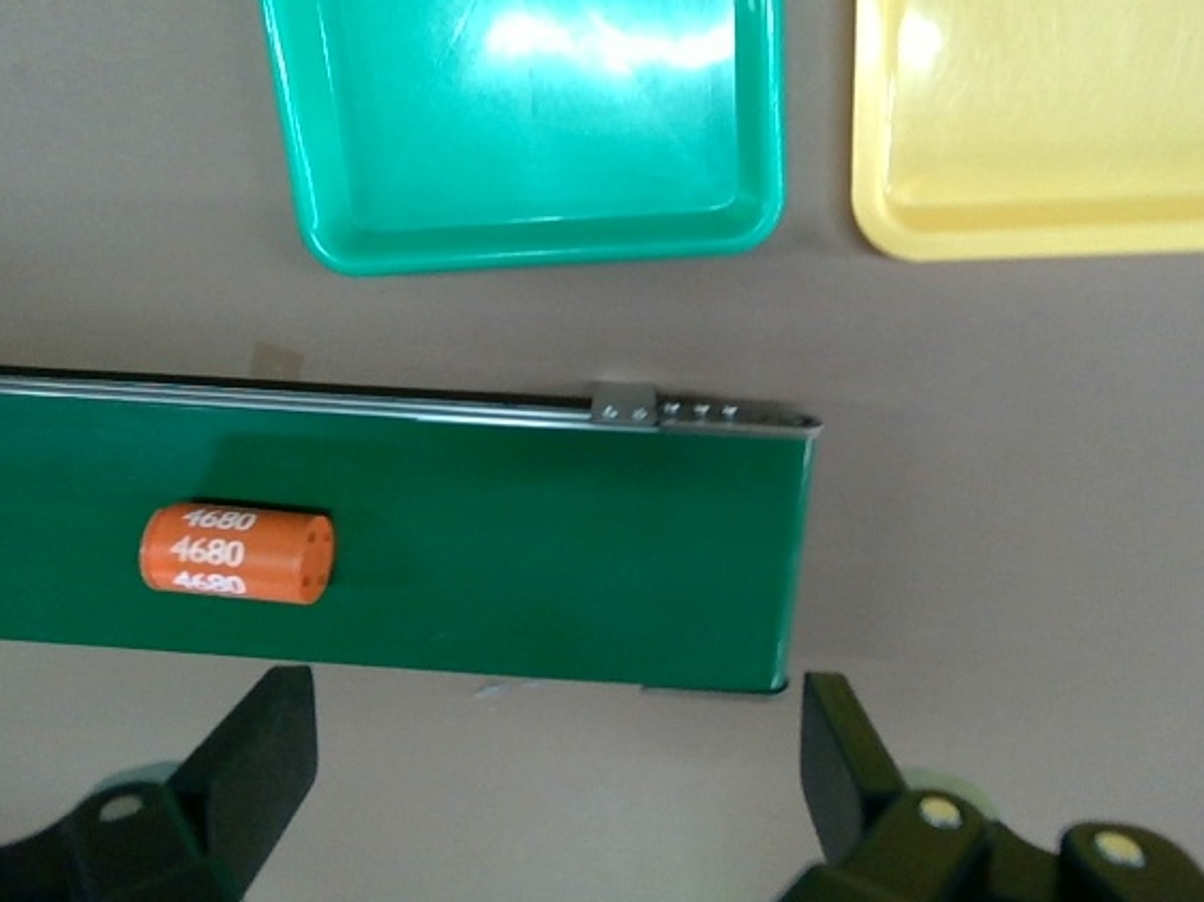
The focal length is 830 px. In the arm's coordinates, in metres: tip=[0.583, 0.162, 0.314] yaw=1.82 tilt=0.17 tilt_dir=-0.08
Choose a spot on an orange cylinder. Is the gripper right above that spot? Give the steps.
Orange cylinder: at (202, 549)
Going straight down, the gripper lands at: (626, 344)
Gap right in the image ≈ -0.208 m
Gap up in the image ≈ -0.084 m
Image right, in the arm's axes = (cos(yaw), sin(yaw)) = (cos(1.82), sin(1.82)) = (-0.247, 0.969)
Image up, in the arm's axes = (-sin(yaw), cos(yaw)) = (-0.969, -0.247)
Move = gap right × image right + gap up × image up = -0.208 × (-0.247, 0.969) + (-0.084) × (-0.969, -0.247) = (0.133, -0.181) m
New position = tip + move = (0.583, 0.162) + (0.133, -0.181) = (0.716, -0.019) m
Length of the move = √(0.133² + (-0.181)²) = 0.225 m
Lined up (within 0.02 m)? 0.225 ≥ 0.02, so no
